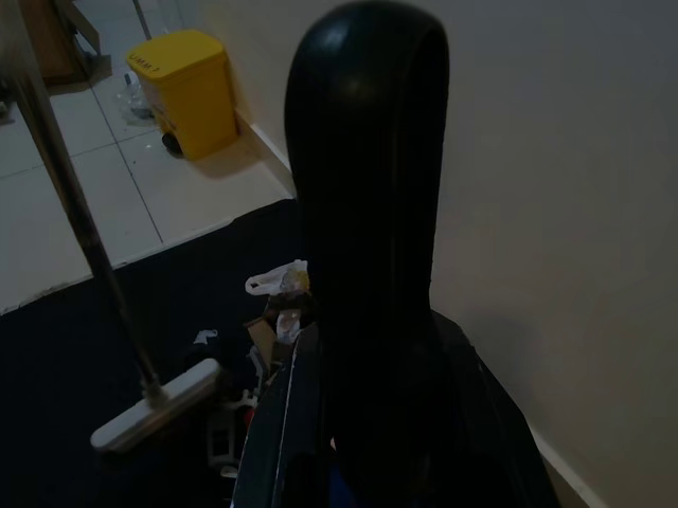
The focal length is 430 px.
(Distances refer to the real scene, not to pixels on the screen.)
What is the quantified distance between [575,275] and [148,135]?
121.5 centimetres

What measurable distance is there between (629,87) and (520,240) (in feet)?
0.624

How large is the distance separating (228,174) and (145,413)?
691 millimetres

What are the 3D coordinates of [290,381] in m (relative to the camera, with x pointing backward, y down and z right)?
(-0.074, 0.023, -0.008)

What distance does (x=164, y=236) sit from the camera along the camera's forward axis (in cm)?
99.0

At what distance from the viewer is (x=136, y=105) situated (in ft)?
4.321

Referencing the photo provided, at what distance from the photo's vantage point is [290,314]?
757 mm

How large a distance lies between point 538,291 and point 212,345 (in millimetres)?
552

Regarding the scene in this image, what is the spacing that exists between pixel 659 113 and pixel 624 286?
0.500 ft

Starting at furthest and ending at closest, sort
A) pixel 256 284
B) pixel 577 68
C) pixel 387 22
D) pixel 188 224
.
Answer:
pixel 188 224 → pixel 256 284 → pixel 577 68 → pixel 387 22

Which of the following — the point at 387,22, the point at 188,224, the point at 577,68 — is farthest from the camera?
the point at 188,224

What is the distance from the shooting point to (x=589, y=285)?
1.338 ft

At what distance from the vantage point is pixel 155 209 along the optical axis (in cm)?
105.6

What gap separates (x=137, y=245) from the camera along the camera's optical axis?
97.7 cm

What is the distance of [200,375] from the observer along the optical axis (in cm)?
61.6

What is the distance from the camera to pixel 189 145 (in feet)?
3.782

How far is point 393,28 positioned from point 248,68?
3.398ft

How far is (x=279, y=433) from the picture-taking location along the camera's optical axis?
2.58 inches

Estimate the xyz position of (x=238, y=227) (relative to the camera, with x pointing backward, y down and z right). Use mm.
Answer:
(-979, -53, -226)

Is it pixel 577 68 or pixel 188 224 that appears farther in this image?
pixel 188 224

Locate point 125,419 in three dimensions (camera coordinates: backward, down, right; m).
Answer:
(-0.587, 0.233, -0.292)

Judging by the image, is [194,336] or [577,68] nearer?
[577,68]

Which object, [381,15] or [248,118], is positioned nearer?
[381,15]
